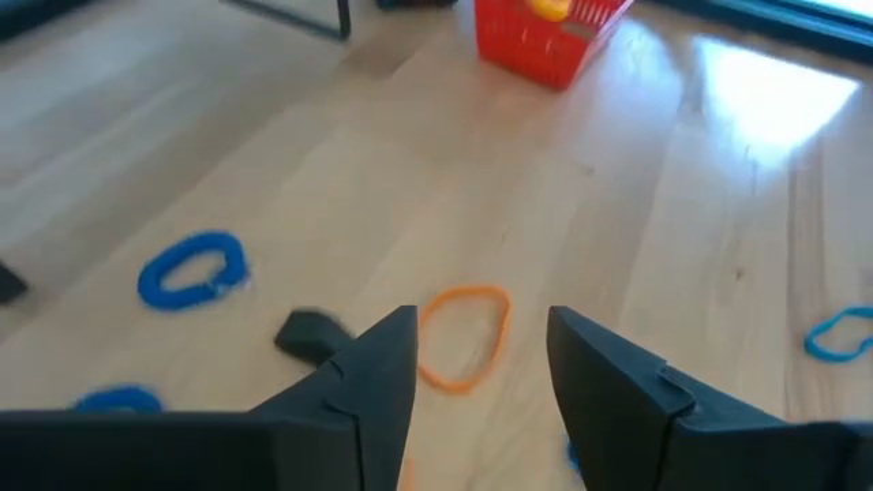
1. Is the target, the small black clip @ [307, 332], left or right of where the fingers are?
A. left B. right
A
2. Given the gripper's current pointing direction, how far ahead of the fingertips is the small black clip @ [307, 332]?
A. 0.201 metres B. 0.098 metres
B
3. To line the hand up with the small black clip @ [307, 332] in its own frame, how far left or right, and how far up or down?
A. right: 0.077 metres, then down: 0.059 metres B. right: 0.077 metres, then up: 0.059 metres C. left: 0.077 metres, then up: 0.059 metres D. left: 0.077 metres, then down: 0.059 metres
D
